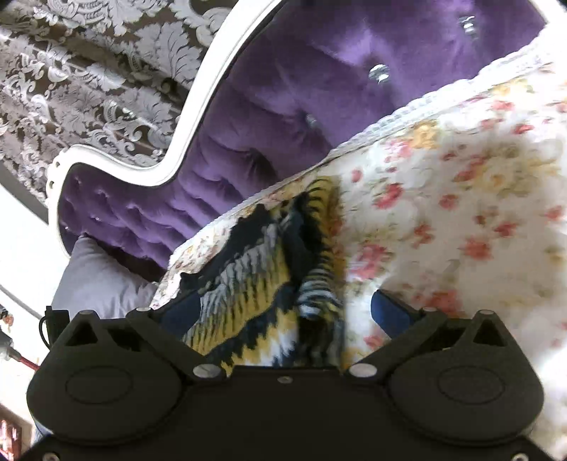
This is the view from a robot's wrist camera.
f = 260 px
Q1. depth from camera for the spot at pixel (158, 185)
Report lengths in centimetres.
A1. About 55.2 centimetres.

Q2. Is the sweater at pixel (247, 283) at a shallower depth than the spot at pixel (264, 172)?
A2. Yes.

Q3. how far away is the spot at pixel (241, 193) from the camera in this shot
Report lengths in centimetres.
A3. About 39.8 centimetres.

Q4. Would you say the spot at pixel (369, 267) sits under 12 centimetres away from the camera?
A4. No.

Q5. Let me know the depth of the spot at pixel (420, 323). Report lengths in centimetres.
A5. About 7.6 centimetres.

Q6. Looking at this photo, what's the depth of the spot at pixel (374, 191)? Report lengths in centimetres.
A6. About 19.6 centimetres.

